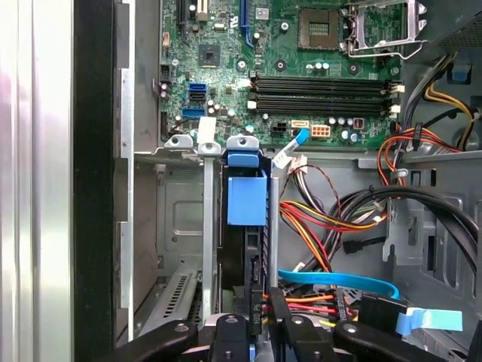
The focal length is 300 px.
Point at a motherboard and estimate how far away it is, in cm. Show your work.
Pixel: (265, 67)
Opposite edges: (160, 72), (400, 74)
Apparent size = sqrt((400 - 160)^2 + (74 - 72)^2) = 240 px
Physical size ≈ 24.6 cm
Depth = focal length * physical size / apparent size = 300 * 24.6 / 240 = 30.8 cm
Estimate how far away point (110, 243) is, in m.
0.145
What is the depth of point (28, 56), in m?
0.308
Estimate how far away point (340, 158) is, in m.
0.318
